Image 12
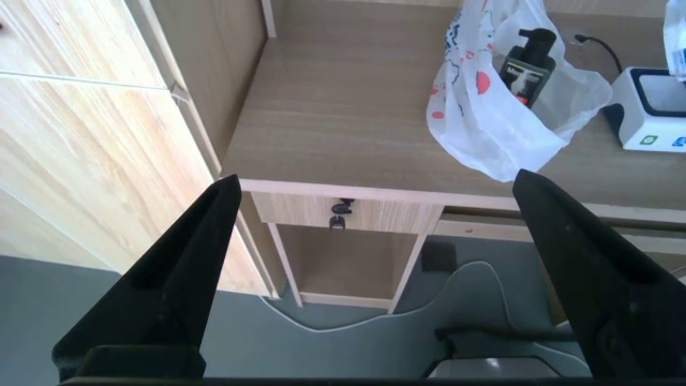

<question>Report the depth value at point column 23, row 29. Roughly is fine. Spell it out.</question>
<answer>thirty-seven centimetres</answer>
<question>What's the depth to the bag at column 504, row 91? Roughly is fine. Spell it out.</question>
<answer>forty-one centimetres</answer>
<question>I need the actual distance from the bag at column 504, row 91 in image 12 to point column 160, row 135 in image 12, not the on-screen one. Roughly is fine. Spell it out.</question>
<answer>forty-four centimetres</answer>
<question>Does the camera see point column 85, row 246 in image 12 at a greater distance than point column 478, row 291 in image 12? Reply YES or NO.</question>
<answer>NO</answer>
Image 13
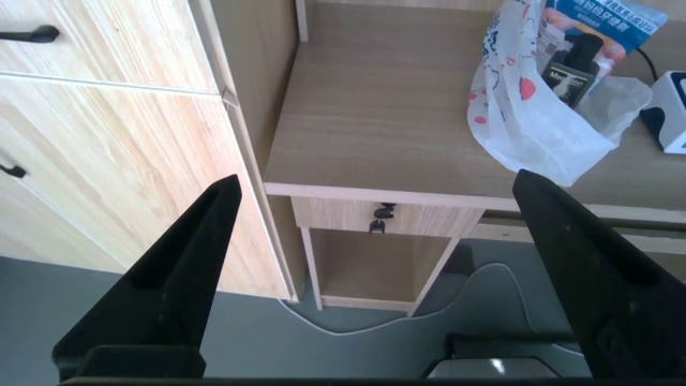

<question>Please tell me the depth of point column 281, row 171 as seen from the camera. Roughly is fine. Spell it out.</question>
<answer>forty-nine centimetres</answer>
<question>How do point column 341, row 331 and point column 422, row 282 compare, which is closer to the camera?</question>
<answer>point column 422, row 282</answer>
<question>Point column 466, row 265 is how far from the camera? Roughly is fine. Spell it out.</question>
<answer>one hundred seventeen centimetres</answer>
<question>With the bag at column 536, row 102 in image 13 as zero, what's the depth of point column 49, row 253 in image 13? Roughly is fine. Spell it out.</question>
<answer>sixty centimetres</answer>
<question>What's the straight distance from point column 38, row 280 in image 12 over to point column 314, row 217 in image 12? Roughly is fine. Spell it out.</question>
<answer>one hundred nineteen centimetres</answer>
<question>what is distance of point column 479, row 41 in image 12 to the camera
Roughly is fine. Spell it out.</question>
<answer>forty-five centimetres</answer>
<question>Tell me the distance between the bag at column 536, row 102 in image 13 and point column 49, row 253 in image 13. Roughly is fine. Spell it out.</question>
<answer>one hundred twenty-seven centimetres</answer>
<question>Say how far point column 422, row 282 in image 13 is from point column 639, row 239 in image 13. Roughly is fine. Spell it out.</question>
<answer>forty-four centimetres</answer>
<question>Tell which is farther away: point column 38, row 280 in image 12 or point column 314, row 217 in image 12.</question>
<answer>point column 38, row 280 in image 12</answer>
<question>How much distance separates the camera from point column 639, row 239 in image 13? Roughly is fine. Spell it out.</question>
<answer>fifty-four centimetres</answer>
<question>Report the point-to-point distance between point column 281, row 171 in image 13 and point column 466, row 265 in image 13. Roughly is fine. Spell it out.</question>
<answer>eighty-eight centimetres</answer>
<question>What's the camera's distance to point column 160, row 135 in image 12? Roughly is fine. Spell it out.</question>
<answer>forty-eight centimetres</answer>
